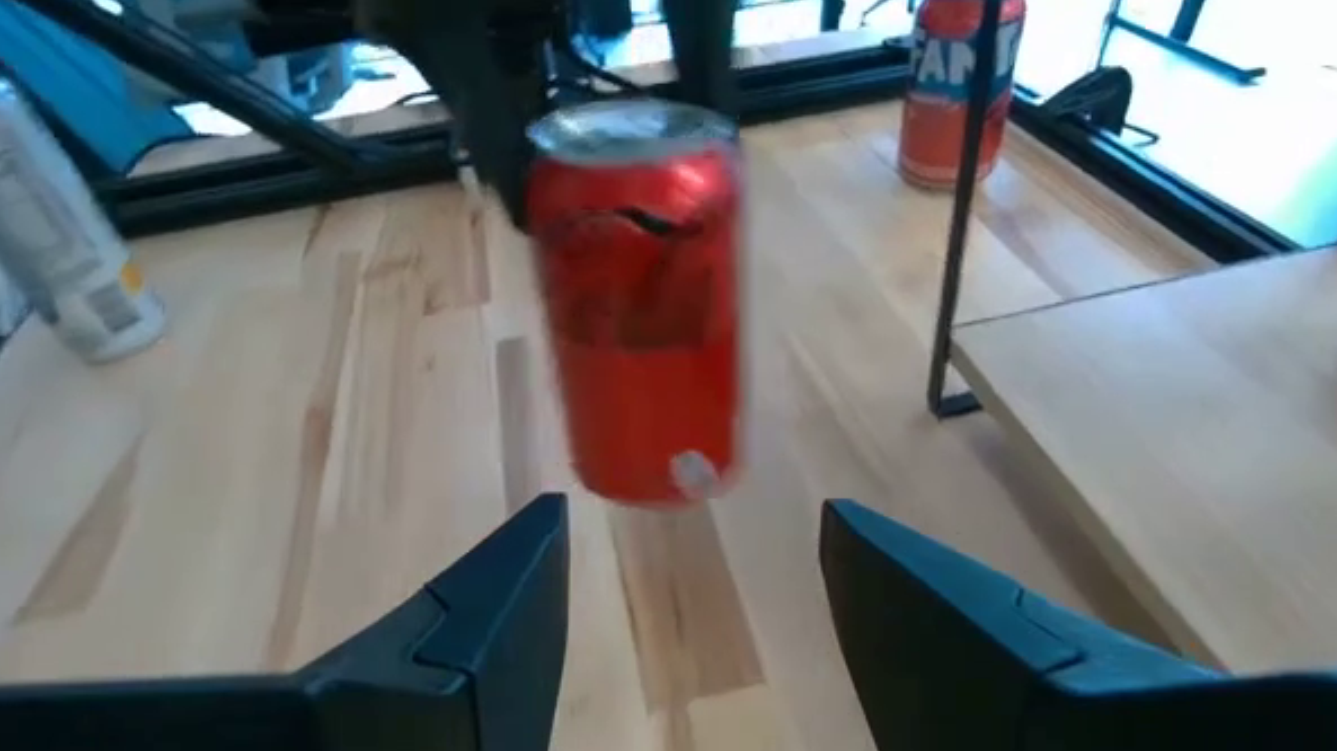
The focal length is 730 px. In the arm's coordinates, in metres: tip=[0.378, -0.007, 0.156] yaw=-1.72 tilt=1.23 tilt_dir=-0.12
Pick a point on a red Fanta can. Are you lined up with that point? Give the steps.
Red Fanta can: pixel (634, 192)
Going straight down, the gripper lands: below the image
Gap right in the image ≈ -0.013 m
Gap up in the image ≈ 0.112 m
Image right, in the arm's axes = (cos(yaw), sin(yaw)) = (cos(-1.72), sin(-1.72)) = (-0.149, -0.989)
Image up, in the arm's axes = (-sin(yaw), cos(yaw)) = (0.989, -0.149)
Move = gap right · image right + gap up · image up = -0.013 · (-0.149, -0.989) + 0.112 · (0.989, -0.149) = (0.113, -0.004) m
Goal = tip + move = (0.378, -0.007) + (0.113, -0.004) = (0.491, -0.011) m
Distance to move = √(0.113² + (-0.004)²) = 0.113 m
Lined up (within 0.02 m)? 0.113 ≥ 0.02, so no
